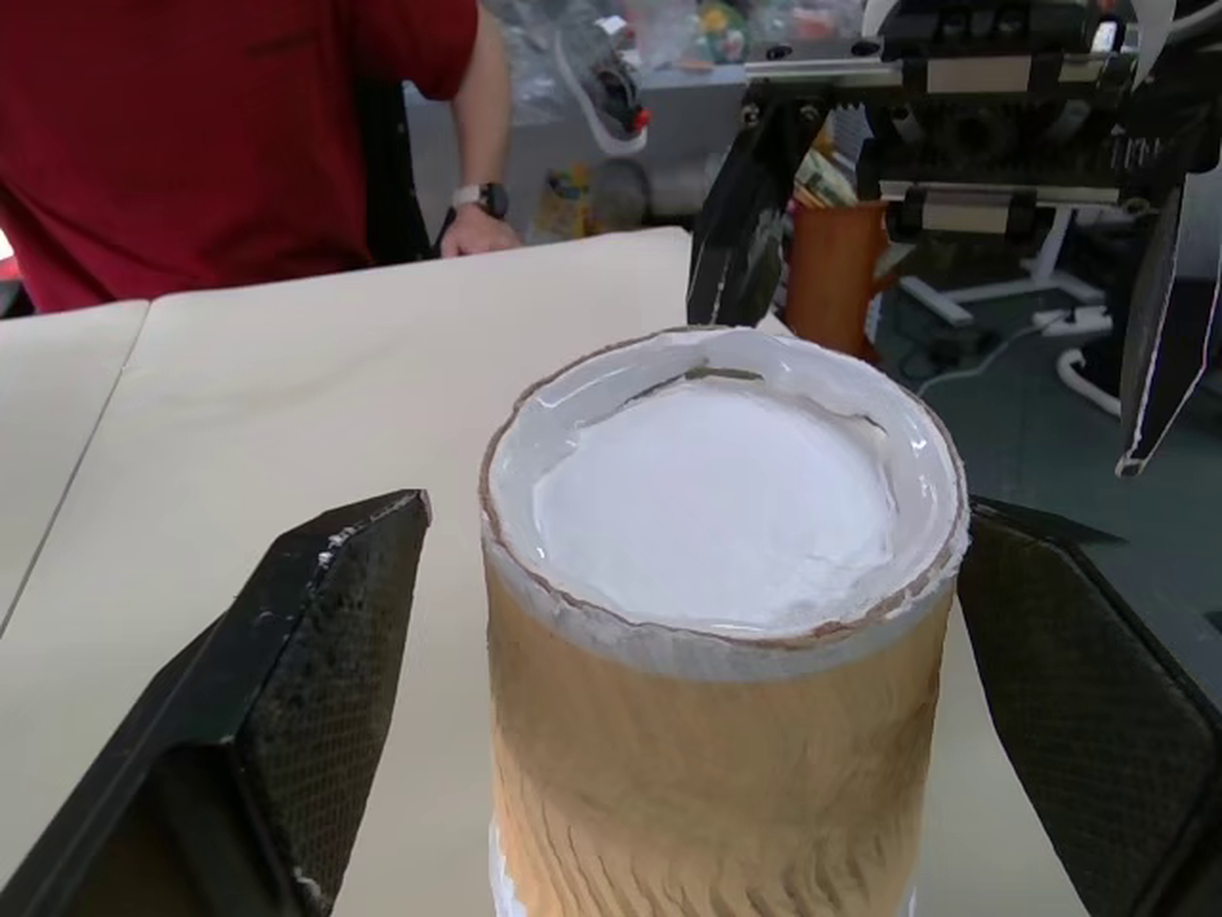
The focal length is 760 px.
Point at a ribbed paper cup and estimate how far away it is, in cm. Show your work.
Location: (715, 753)
Edges: (489, 623), (946, 623)
Span in pixels = 946 - 489 = 457 px
Actual span ≈ 4.4 cm
Distance from the camera = focal length · actual span / span in pixels = 760 · 4.4 / 457 = 7.3 cm
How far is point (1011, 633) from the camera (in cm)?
8.1
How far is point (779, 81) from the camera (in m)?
0.169
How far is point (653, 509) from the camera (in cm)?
7.9
